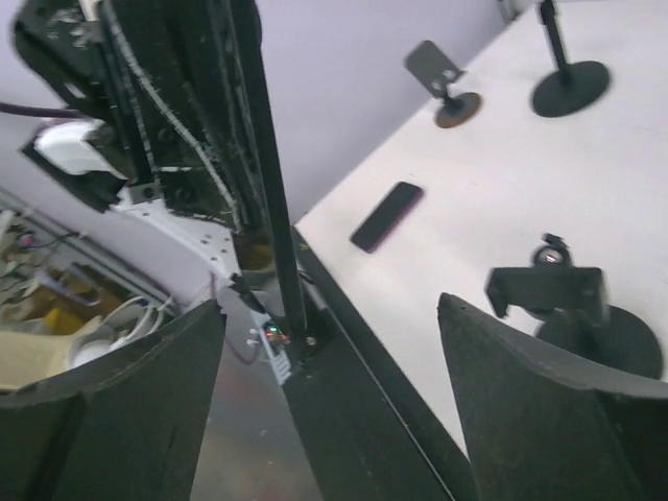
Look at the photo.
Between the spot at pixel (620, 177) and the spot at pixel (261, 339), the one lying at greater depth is the spot at pixel (261, 339).
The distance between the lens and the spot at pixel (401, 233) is 0.68 meters.
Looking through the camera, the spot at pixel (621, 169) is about 0.51 meters away.
